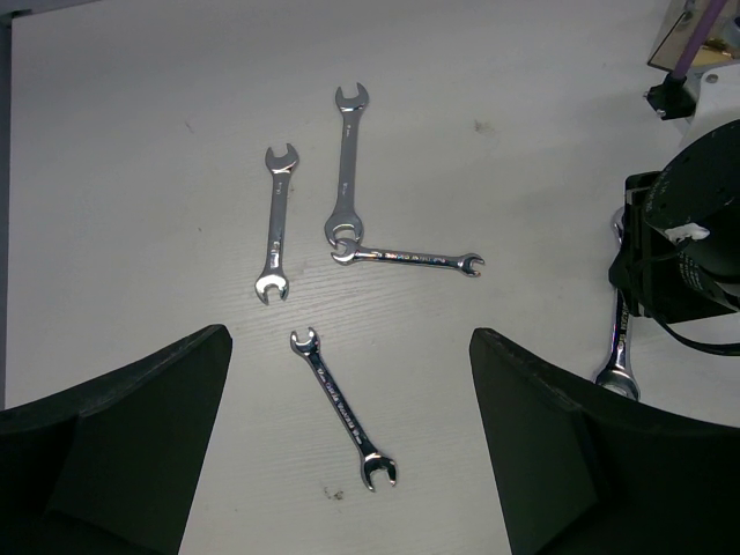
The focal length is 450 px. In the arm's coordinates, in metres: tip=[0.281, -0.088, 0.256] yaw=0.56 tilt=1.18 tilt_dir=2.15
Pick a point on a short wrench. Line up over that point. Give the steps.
Short wrench: at (374, 461)
Going straight down, the gripper lands at: (374, 388)
Offset right in the picture ≈ -0.001 m
Offset up in the picture ≈ -0.058 m
Picture right, in the arm's axes = (cos(yaw), sin(yaw)) = (cos(0.56), sin(0.56)) = (0.847, 0.531)
Picture up, in the arm's axes = (-sin(yaw), cos(yaw)) = (-0.531, 0.847)
Move = offset right × picture right + offset up × picture up = -0.001 × (0.847, 0.531) + (-0.058) × (-0.531, 0.847) = (0.030, -0.050) m
New position = tip + move = (0.281, -0.088) + (0.030, -0.050) = (0.311, -0.138) m
Length of the move = √(0.030² + (-0.050)²) = 0.058 m
Already lined up (within 0.02 m)? 0.058 ≥ 0.02, so no
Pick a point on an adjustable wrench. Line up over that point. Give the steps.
Adjustable wrench: at (342, 220)
Going straight down, the gripper lands at: (374, 388)
Offset right in the picture ≈ -0.030 m
Offset up in the picture ≈ 0.152 m
Picture right, in the arm's axes = (cos(yaw), sin(yaw)) = (cos(0.56), sin(0.56)) = (0.847, 0.531)
Picture up, in the arm's axes = (-sin(yaw), cos(yaw)) = (-0.531, 0.847)
Move = offset right × picture right + offset up × picture up = -0.030 × (0.847, 0.531) + 0.152 × (-0.531, 0.847) = (-0.106, 0.113) m
New position = tip + move = (0.281, -0.088) + (-0.106, 0.113) = (0.175, 0.025) m
Length of the move = √((-0.106)² + 0.113²) = 0.155 m
Already lined up (within 0.02 m)? 0.155 ≥ 0.02, so no
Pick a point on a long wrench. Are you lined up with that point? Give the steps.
Long wrench: at (615, 376)
Going straight down, the gripper lands at: (374, 388)
Offset right in the picture ≈ 0.197 m
Offset up in the picture ≈ 0.009 m
Picture right, in the arm's axes = (cos(yaw), sin(yaw)) = (cos(0.56), sin(0.56)) = (0.847, 0.531)
Picture up, in the arm's axes = (-sin(yaw), cos(yaw)) = (-0.531, 0.847)
Move = offset right × picture right + offset up × picture up = 0.197 × (0.847, 0.531) + 0.009 × (-0.531, 0.847) = (0.162, 0.112) m
New position = tip + move = (0.281, -0.088) + (0.162, 0.112) = (0.443, 0.024) m
Length of the move = √(0.162² + 0.112²) = 0.197 m
Lined up (within 0.02 m)? 0.197 ≥ 0.02, so no
